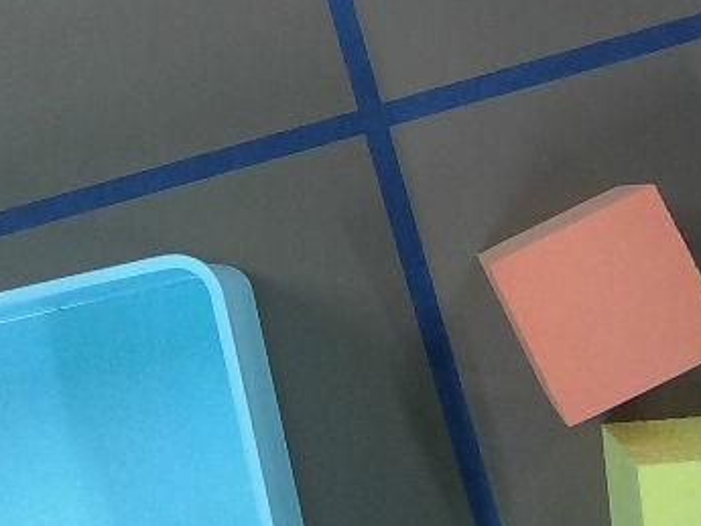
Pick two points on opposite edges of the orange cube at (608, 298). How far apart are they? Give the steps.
Real span ≈ 6.3 cm
Opposite edges: (521, 343), (690, 258)
Span in the image = √((690 − 521)² + (343 − 258)²) = 189 px
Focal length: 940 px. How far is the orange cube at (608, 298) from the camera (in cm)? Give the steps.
Distance = focal length × real span / span in the image = 940 × 6.3 / 189 = 31.3 cm
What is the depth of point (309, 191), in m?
0.379
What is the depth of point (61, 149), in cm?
38.5
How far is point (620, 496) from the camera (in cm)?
34.5
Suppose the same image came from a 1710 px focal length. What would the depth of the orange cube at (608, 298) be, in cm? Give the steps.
Distance = focal length × real span / span in the image = 1710 × 6.3 / 189 = 57.0 cm
